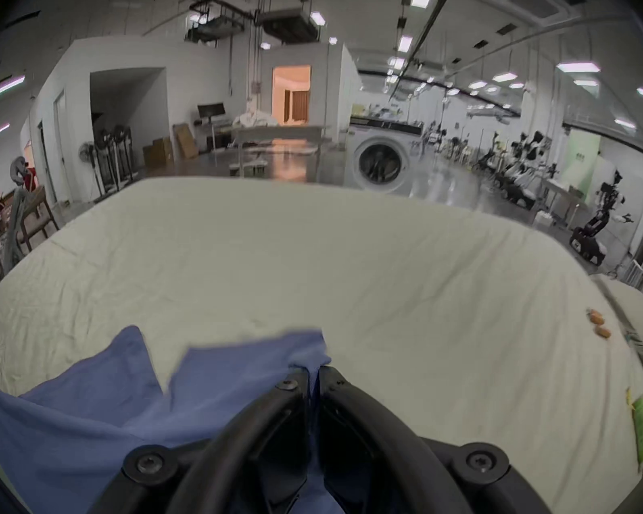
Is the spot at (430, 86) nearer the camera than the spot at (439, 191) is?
No
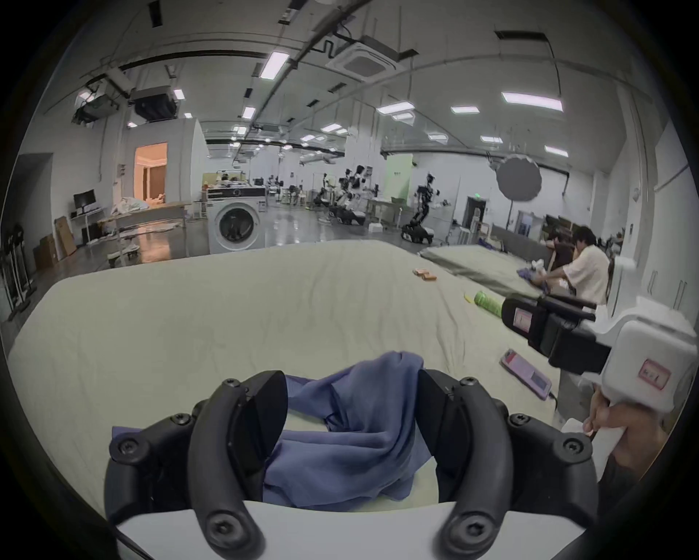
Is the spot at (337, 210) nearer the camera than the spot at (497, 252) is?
No
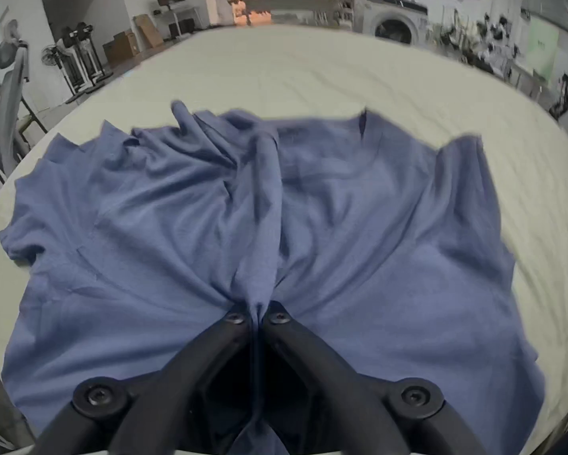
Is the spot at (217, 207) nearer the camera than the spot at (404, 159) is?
Yes
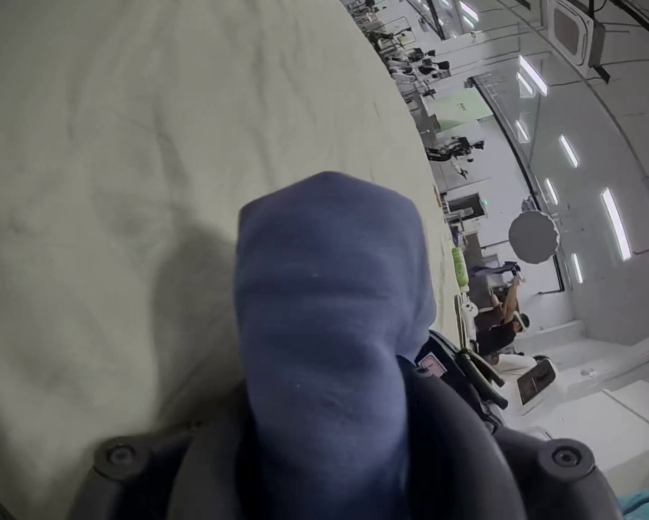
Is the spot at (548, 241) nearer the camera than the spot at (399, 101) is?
No
